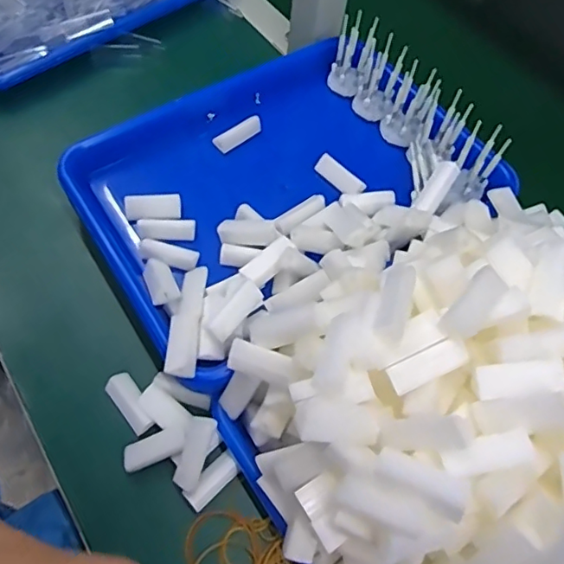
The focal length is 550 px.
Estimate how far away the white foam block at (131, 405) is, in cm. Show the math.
Opposite edges: (112, 375), (149, 429)
Real span ≈ 4.8 cm
Span in the image = √((149 − 112)² + (429 − 375)²) = 65 px
Depth = focal length × real span ÷ span in the image = 550 × 4.8 ÷ 65 = 40.6 cm
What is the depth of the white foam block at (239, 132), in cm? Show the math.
Opposite edges: (216, 148), (260, 121)
Real span ≈ 4.8 cm
Span in the image = √((260 − 216)² + (148 − 121)²) = 52 px
Depth = focal length × real span ÷ span in the image = 550 × 4.8 ÷ 52 = 50.8 cm
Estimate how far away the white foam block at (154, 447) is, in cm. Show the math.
Opposite edges: (123, 462), (184, 435)
Real span ≈ 4.6 cm
Span in the image = √((184 − 123)² + (462 − 435)²) = 67 px
Depth = focal length × real span ÷ span in the image = 550 × 4.6 ÷ 67 = 37.8 cm
